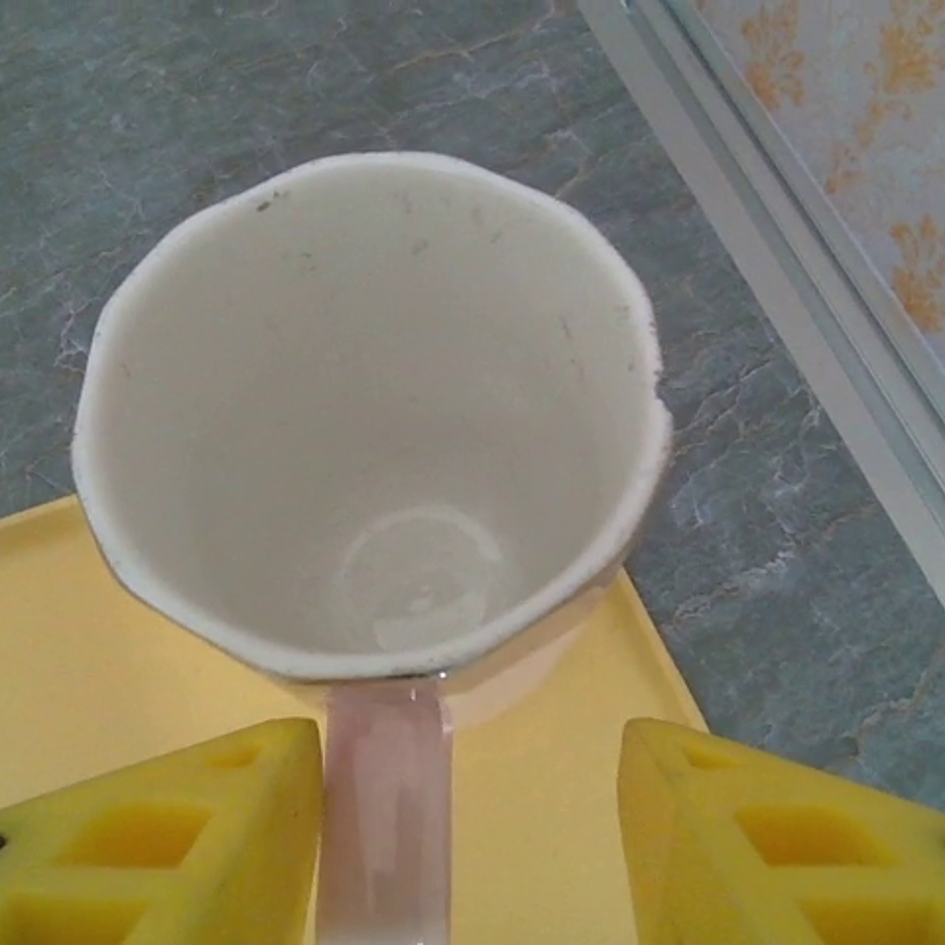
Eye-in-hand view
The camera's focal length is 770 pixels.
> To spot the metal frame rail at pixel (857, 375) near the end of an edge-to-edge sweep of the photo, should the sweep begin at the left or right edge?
left
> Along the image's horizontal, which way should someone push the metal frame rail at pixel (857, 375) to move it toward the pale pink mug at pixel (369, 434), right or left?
left
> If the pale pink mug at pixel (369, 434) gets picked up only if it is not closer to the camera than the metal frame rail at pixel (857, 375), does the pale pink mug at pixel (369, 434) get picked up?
no
